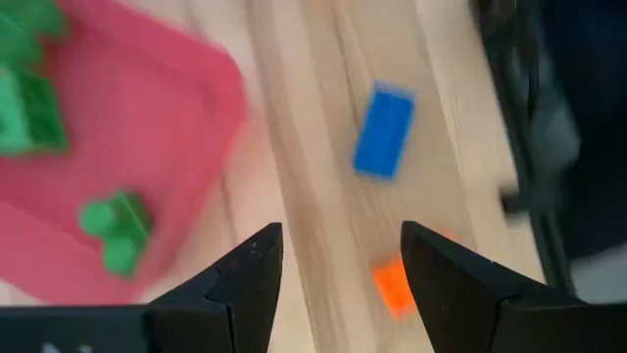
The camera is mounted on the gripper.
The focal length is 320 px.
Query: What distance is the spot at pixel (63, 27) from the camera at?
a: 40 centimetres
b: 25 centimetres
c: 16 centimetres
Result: b: 25 centimetres
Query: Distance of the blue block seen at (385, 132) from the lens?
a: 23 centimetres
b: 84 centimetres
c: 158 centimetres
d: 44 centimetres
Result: a: 23 centimetres
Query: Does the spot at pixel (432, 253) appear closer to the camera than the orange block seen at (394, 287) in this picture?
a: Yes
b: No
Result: a: Yes
